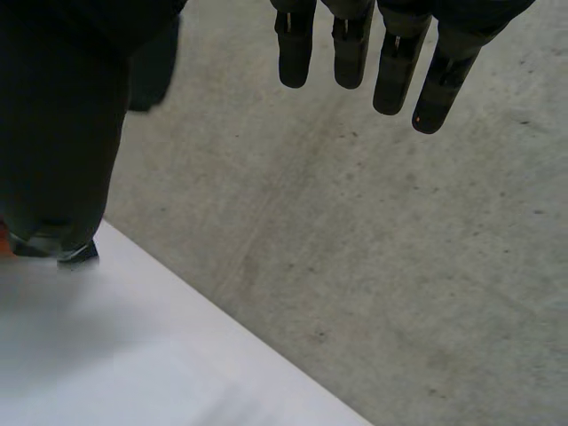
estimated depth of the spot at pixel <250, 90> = 28 inches
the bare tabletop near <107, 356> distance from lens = 16 inches
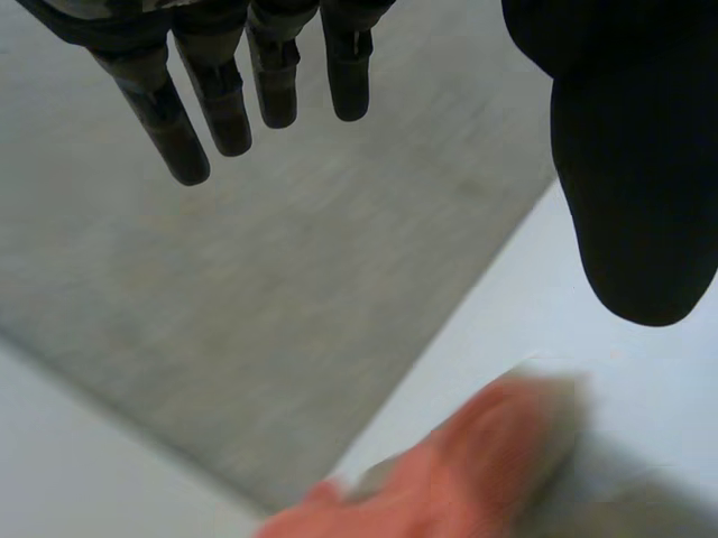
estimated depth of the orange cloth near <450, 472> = 10 inches
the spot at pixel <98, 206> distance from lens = 24 inches
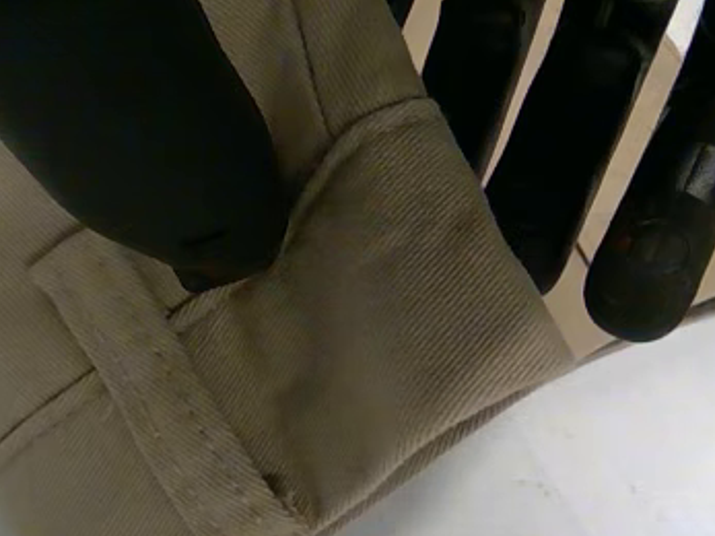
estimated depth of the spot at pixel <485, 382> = 4 inches
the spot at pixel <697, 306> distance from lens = 11 inches
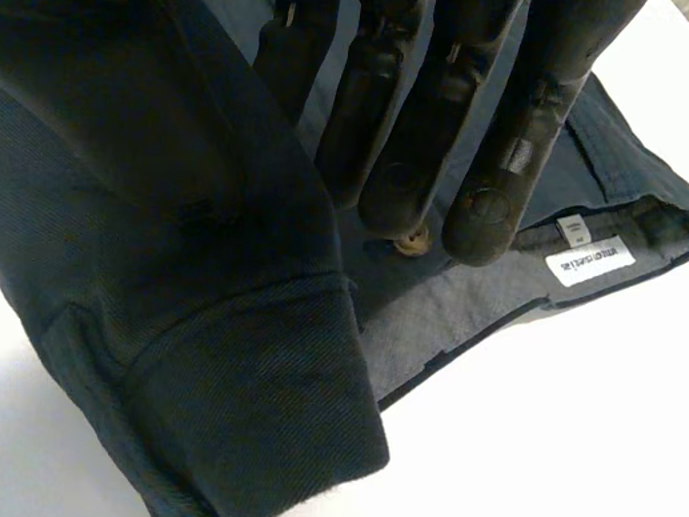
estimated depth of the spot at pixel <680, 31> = 23 inches
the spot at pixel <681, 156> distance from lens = 16 inches
